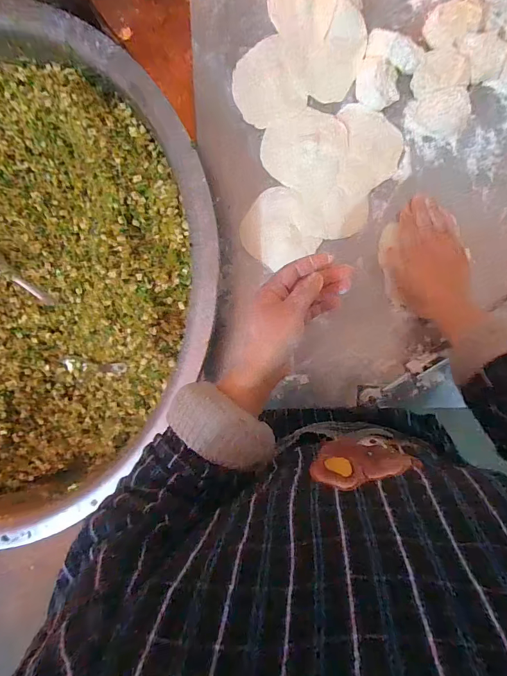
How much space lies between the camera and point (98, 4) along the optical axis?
4.336 ft

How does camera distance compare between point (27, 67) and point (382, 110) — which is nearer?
point (382, 110)

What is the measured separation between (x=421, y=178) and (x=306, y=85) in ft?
0.65

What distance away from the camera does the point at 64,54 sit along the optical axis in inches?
19.27

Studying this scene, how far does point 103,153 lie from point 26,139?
0.17 meters

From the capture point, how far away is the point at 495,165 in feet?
1.54

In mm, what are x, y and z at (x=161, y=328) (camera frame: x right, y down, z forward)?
(-135, -15, 536)

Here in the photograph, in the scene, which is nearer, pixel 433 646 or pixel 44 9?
pixel 433 646

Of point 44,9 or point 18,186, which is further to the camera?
point 18,186

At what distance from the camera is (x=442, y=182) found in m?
0.48

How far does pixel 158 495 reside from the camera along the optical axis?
1.016ft

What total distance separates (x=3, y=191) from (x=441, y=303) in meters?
0.68

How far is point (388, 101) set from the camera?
47.0 cm

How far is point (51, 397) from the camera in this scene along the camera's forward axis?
613mm

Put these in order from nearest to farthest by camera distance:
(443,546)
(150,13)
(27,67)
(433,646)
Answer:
(433,646) → (443,546) → (27,67) → (150,13)

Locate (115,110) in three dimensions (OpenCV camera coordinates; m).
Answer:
(-0.190, -0.313, 0.502)

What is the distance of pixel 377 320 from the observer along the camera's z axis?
1.618ft

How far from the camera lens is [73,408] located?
2.002ft

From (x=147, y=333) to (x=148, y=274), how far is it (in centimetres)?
8.8

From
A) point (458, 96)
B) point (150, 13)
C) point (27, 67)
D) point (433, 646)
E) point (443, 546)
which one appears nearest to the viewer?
point (433, 646)

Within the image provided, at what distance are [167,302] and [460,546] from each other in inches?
18.06

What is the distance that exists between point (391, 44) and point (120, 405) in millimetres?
615

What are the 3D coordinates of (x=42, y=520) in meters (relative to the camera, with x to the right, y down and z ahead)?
(-0.291, 0.252, 0.503)
